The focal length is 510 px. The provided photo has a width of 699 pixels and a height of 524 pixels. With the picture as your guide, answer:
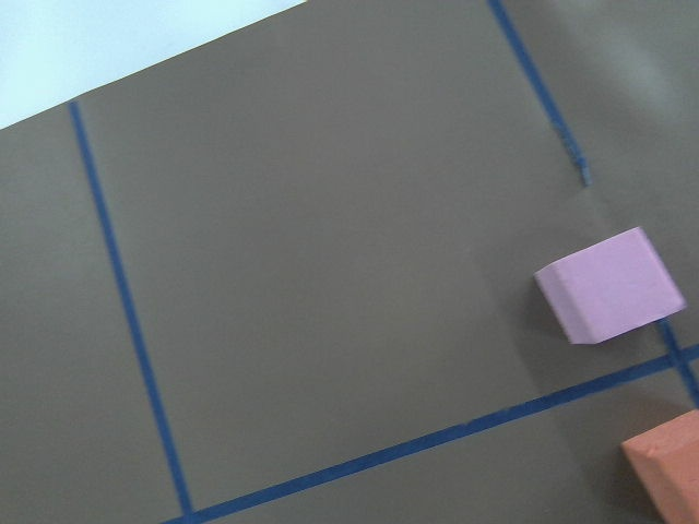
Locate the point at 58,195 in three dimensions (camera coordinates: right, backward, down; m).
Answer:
(-0.273, -0.475, -0.064)

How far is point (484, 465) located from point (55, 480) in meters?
0.357

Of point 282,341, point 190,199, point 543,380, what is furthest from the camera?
point 190,199

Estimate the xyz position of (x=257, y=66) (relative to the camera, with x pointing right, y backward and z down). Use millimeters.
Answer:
(-85, -468, -183)

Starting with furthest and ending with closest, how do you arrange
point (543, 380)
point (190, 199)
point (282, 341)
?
point (190, 199) > point (282, 341) > point (543, 380)

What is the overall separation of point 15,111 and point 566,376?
1.889 feet

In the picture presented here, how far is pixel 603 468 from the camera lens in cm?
37.3

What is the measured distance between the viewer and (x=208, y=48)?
1.574ft

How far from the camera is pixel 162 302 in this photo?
44.2 centimetres

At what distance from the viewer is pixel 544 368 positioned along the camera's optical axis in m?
0.390

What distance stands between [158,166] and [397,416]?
30.6cm

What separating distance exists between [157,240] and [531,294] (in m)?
0.322

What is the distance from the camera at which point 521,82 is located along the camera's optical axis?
431 millimetres

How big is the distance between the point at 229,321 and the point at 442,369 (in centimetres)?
18.1

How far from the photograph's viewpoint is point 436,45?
447mm

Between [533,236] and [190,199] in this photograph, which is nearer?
[533,236]

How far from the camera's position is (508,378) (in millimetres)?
392

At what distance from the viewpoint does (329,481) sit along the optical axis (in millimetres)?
399

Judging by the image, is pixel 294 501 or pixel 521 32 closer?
pixel 294 501

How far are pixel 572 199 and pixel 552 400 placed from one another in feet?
0.524

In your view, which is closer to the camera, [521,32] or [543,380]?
[543,380]

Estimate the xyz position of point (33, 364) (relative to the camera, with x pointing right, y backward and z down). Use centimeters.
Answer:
(-28.1, -44.9, 8.9)

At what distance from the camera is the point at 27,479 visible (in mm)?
432
